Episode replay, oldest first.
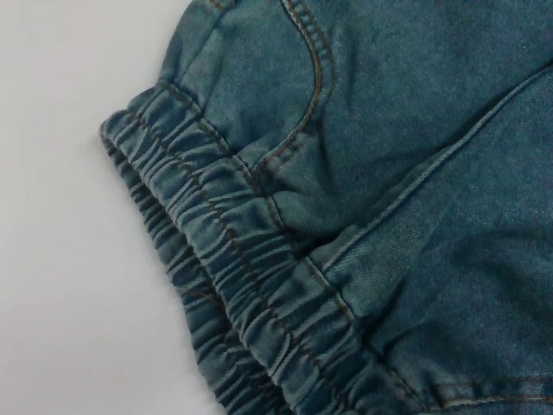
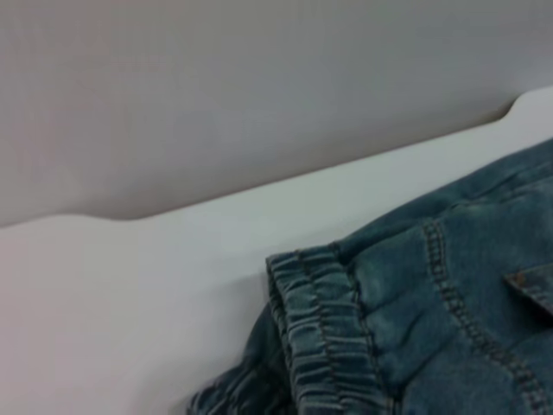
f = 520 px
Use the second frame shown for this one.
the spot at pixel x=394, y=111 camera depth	17 inches
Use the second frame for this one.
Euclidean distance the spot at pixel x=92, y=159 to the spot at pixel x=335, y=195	6 inches
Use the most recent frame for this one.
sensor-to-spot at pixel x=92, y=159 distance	13 inches
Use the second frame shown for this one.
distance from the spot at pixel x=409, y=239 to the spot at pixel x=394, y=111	6 inches
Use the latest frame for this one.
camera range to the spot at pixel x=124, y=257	13 inches
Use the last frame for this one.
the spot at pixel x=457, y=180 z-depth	15 inches
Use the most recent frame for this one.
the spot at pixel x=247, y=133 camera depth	15 inches
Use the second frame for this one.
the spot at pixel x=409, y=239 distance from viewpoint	12 inches
